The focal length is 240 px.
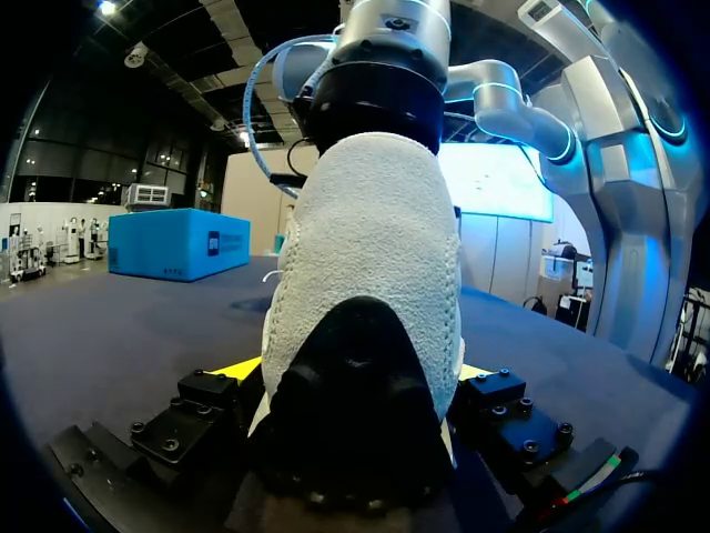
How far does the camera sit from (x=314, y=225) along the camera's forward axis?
0.238ft

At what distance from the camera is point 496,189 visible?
1.595m

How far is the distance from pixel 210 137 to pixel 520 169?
674.0cm

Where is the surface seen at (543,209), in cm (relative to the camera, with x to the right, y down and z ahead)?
(153.1, -50.5, 138.6)

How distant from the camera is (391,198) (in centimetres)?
7.2

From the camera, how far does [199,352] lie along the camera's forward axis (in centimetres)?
14.9

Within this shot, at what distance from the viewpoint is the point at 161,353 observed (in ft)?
0.423

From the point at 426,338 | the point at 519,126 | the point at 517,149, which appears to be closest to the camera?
the point at 426,338

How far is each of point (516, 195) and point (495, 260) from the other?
92.6 cm

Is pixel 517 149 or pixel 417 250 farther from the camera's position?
pixel 517 149

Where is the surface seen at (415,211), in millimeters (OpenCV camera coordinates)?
(20, -19, 72)

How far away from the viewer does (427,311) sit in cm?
6.5

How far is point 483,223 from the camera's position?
2249mm

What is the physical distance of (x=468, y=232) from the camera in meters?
2.275

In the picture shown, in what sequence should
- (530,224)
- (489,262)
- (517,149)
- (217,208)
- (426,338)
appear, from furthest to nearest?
1. (217,208)
2. (489,262)
3. (530,224)
4. (517,149)
5. (426,338)

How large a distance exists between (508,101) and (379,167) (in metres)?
0.506

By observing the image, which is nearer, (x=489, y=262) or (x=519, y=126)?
(x=519, y=126)

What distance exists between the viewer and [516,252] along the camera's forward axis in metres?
2.135

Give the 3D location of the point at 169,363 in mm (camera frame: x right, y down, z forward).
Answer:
(-133, 66, 121)

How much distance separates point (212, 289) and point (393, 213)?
0.374 m

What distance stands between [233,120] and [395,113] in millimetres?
6542

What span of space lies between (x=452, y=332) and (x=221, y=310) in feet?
0.893

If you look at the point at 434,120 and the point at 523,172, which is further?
the point at 523,172
